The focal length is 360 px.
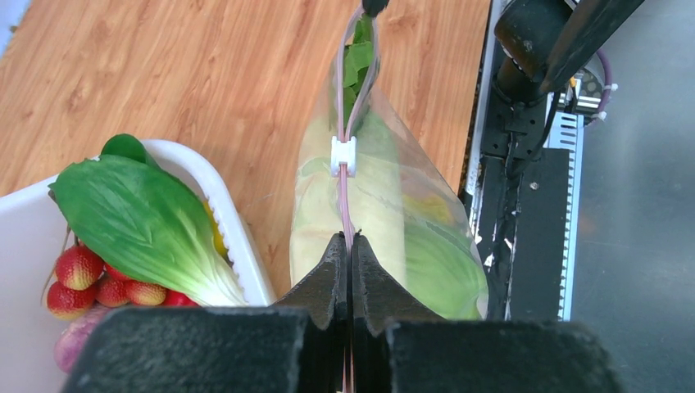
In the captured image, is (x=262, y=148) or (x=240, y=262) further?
(x=262, y=148)

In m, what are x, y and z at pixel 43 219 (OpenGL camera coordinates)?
(-0.297, -0.019, -0.335)

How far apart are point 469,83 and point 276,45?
27.2cm

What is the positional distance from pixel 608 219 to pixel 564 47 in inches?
14.87

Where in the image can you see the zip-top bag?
(427,205)

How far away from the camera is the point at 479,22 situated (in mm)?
483

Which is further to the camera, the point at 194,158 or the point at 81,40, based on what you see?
the point at 81,40

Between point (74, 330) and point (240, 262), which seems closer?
point (240, 262)

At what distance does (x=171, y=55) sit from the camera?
0.513m

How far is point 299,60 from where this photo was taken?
491mm

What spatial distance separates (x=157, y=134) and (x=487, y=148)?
1.426 feet

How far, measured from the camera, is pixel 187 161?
30.2 cm

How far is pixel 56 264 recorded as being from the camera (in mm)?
325

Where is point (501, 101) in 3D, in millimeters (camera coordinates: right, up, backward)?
(185, 124, -442)

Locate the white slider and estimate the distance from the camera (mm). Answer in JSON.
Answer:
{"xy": [342, 156], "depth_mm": 127}

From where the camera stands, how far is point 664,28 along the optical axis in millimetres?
454

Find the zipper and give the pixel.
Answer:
(344,205)

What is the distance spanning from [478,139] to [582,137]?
0.408 ft

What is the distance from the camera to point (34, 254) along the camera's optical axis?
1.145ft

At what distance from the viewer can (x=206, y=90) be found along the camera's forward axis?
1.616ft
